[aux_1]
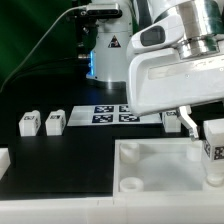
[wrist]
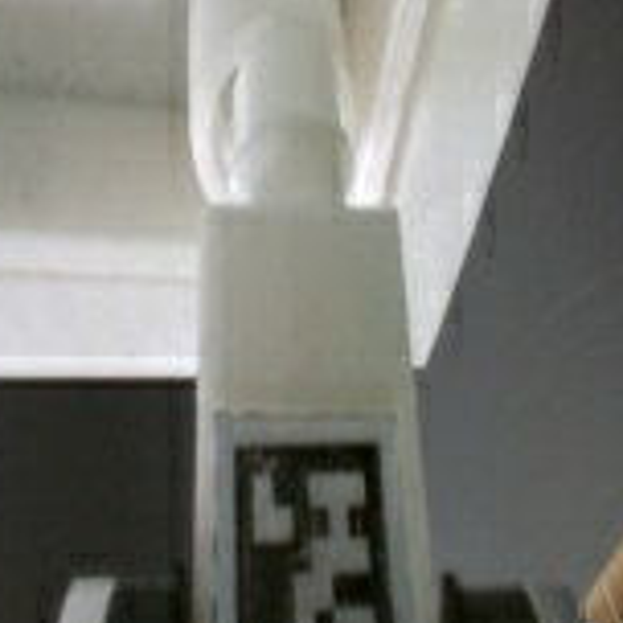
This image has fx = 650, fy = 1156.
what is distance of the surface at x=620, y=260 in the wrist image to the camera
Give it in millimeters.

213

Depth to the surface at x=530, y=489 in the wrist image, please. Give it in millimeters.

273

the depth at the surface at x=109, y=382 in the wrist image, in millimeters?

201

